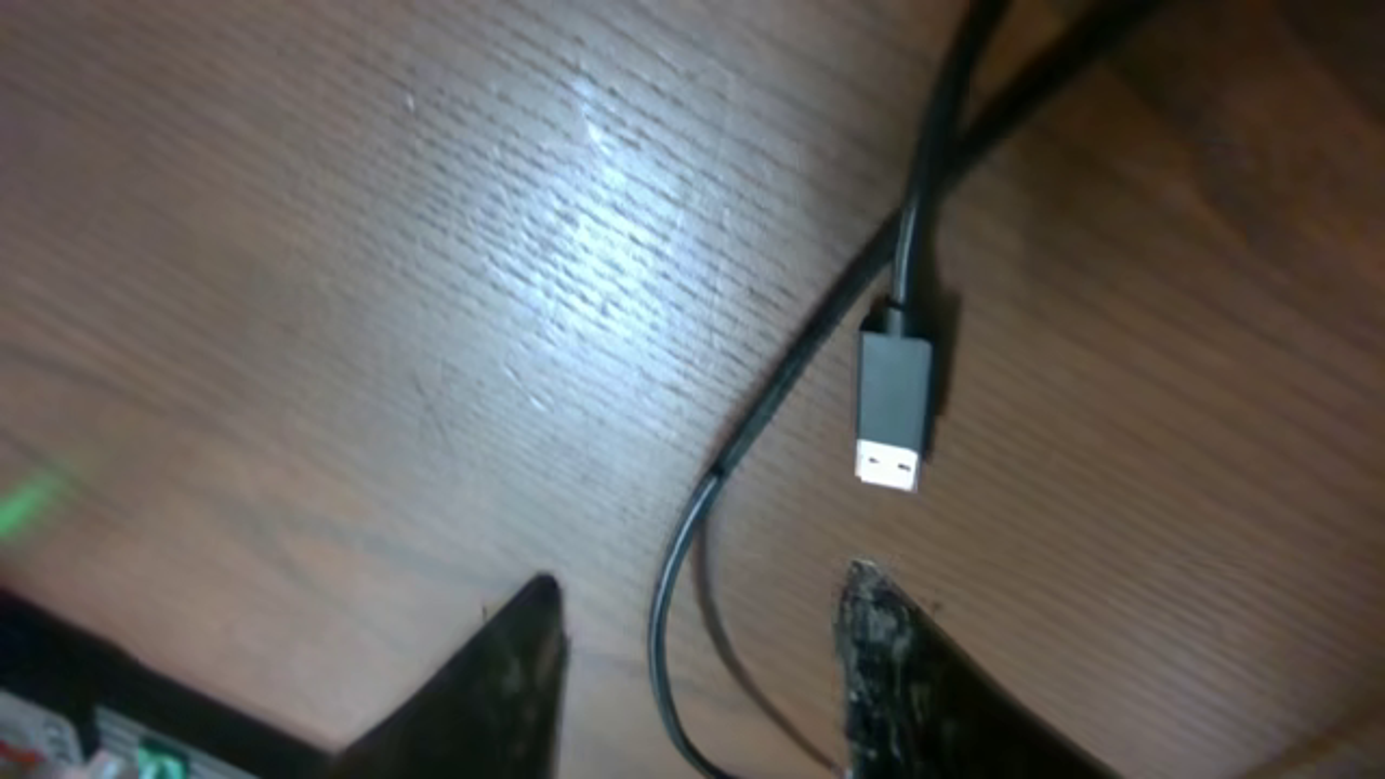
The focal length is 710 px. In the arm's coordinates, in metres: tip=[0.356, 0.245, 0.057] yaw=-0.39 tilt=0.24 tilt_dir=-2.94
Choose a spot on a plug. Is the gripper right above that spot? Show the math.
Plug: at (899, 412)
Spot straight below the gripper: (751, 383)
Offset right in the picture ≈ 0.030 m
Offset up in the picture ≈ 0.000 m
Picture right, in the arm's axes = (cos(yaw), sin(yaw)) = (cos(-0.39), sin(-0.39)) = (0.925, -0.380)
Picture up, in the arm's axes = (-sin(yaw), cos(yaw)) = (0.380, 0.925)
Move = offset right · picture right + offset up · picture up = 0.030 · (0.925, -0.380) + 0.000 · (0.380, 0.925) = (0.028, -0.011) m
Goal = tip + move = (0.356, 0.245) + (0.028, -0.011) = (0.384, 0.234) m
Length of the move = √(0.028² + (-0.011)²) = 0.030 m
Lined up (within 0.02 m)? 0.030 ≥ 0.02, so no
